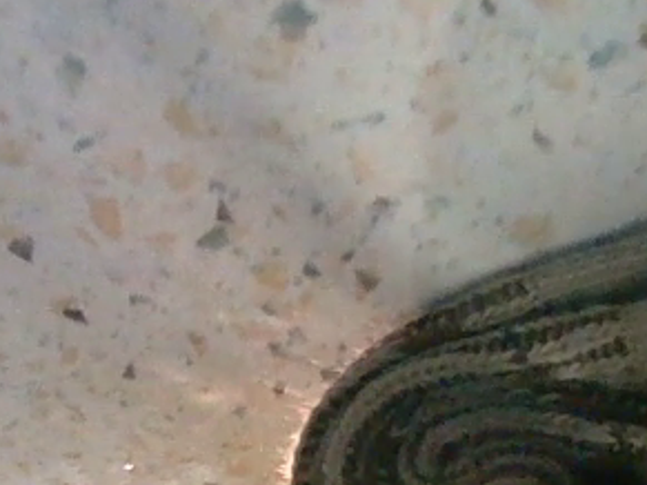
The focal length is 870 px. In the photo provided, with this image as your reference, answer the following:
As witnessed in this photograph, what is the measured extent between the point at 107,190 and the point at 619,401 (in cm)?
4.8

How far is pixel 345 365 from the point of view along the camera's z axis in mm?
87

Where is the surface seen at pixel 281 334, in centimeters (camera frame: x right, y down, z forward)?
(-0.4, 0.9, 8.4)

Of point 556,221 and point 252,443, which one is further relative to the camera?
point 252,443

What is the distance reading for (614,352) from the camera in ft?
0.245

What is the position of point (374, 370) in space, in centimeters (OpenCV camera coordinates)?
(0.5, 1.2, 8.1)

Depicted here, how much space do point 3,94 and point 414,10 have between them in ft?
0.104

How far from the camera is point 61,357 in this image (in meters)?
0.089

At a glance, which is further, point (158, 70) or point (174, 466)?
point (174, 466)

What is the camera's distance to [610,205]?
71mm

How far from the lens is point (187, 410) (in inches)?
3.67

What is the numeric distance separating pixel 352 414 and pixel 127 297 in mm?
23

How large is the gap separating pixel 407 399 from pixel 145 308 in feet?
0.084

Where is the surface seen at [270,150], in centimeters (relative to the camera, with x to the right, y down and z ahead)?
(-0.4, -0.7, 7.0)

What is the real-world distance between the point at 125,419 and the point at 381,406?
3.1cm

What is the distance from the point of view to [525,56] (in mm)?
62

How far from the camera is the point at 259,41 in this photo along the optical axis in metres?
0.064

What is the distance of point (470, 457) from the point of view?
0.077 metres

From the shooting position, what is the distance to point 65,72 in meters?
0.068
